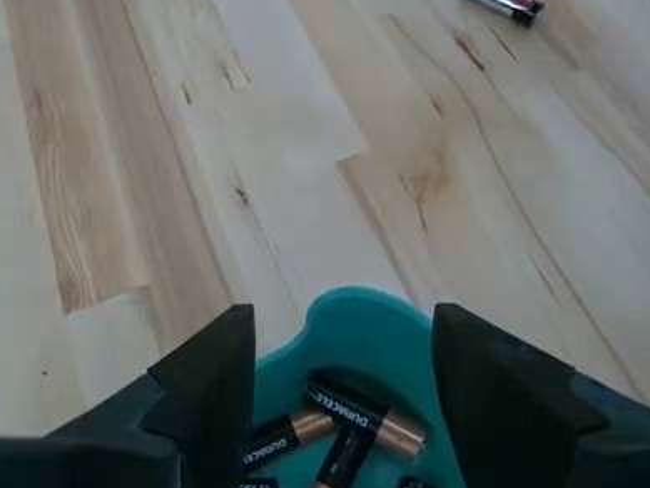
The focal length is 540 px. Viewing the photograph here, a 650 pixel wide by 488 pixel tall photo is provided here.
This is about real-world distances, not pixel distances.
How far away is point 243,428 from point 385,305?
0.289ft

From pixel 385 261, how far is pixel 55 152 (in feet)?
0.63

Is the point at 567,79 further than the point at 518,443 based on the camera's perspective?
Yes

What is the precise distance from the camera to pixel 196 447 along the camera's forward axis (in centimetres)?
6.4

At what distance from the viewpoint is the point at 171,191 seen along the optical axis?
0.28 metres

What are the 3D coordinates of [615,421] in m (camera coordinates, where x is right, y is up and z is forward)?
(0.033, -0.020, 0.063)

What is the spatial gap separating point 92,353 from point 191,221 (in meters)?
0.08

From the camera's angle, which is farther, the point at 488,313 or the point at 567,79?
the point at 567,79

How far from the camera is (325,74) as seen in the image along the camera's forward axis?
312 mm

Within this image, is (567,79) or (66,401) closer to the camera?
(66,401)

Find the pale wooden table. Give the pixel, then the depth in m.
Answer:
(81,151), 0.294 m

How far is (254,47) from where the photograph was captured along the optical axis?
32.2 cm

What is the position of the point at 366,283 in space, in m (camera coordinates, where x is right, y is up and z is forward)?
(0.019, -0.018, 0.258)

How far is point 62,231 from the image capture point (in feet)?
0.90

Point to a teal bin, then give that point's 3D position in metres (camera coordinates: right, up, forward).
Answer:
(356, 316), at (0.010, -0.025, 0.185)

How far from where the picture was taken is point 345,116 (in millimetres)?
299

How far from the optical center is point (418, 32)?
0.32m

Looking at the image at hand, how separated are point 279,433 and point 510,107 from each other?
20.8cm

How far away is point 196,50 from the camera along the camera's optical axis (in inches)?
12.70
